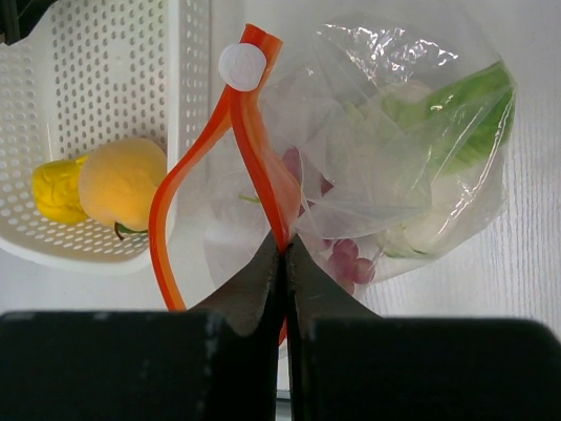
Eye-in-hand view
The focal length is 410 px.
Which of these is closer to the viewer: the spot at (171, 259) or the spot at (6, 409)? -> spot at (6, 409)
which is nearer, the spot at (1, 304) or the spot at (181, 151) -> spot at (181, 151)
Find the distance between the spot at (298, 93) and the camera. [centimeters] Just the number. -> 34.9
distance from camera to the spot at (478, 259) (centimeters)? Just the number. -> 31.5
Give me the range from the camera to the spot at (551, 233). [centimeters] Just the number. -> 29.4
